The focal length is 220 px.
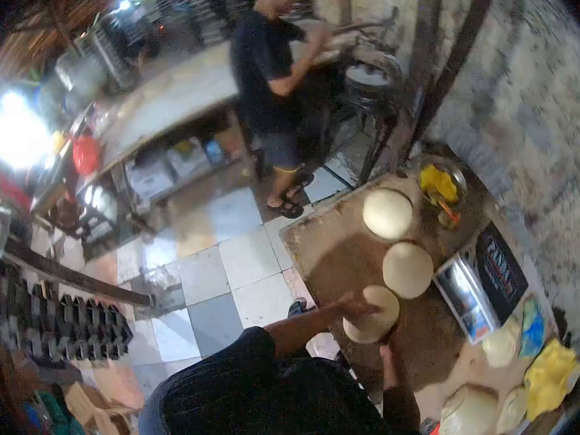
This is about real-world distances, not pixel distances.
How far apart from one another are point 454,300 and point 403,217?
0.348 metres

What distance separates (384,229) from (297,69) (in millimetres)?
646

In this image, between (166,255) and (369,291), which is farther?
(166,255)

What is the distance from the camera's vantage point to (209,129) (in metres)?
1.449

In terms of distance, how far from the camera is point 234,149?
1590mm

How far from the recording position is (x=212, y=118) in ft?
4.563

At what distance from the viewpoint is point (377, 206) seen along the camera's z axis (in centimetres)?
75.2

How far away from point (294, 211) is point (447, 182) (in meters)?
1.128

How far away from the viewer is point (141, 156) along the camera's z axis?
1.364m

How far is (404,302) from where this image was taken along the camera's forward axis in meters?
0.579

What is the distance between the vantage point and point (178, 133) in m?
1.333

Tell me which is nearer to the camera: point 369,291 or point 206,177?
point 369,291

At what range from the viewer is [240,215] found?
5.519 feet

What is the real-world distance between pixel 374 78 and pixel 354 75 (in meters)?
0.152

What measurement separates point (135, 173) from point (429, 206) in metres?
1.847

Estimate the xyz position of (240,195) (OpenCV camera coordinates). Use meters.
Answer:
(-0.388, -0.175, 1.741)

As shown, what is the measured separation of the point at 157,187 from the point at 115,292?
1.074 meters

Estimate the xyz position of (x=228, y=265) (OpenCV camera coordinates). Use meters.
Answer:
(-0.448, 0.348, 1.559)

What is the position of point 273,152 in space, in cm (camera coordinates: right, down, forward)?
(-12.5, -49.5, 164.7)

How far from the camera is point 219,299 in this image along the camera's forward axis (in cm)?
147.4
